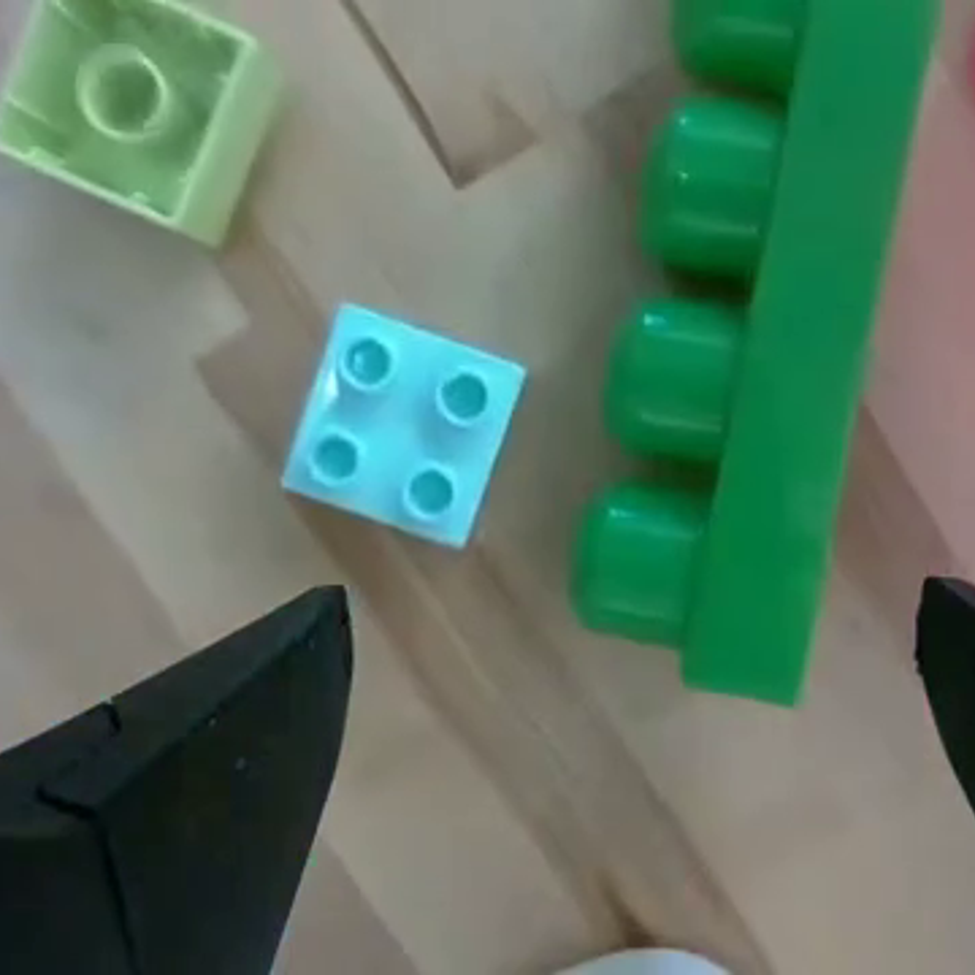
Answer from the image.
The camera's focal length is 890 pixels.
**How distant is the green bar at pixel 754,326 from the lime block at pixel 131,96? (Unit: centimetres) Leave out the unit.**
10.2

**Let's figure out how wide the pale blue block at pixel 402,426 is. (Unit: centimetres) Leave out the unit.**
3.2

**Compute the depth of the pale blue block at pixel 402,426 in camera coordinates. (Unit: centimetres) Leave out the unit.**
14.3

